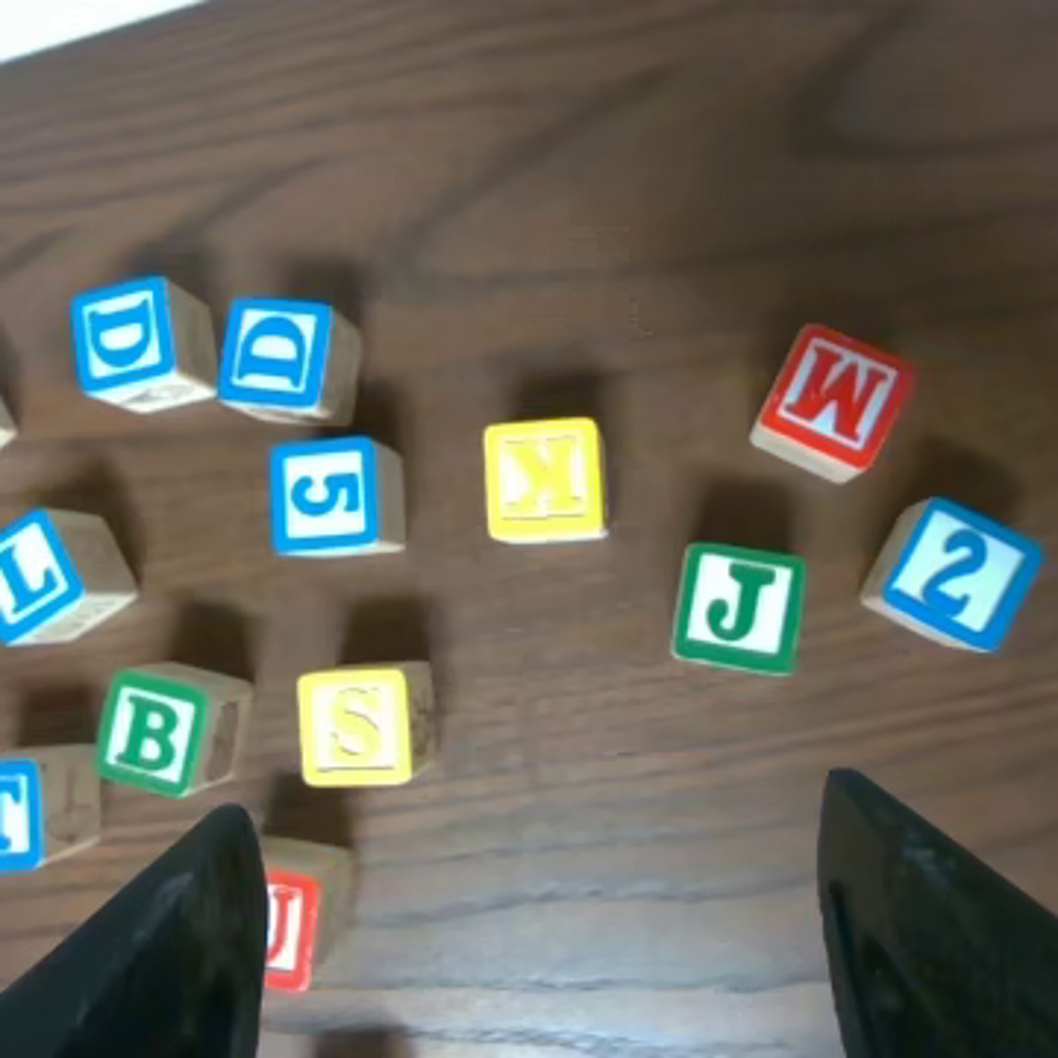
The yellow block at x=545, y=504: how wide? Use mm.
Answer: 30 mm
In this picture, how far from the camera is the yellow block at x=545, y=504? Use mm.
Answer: 251 mm
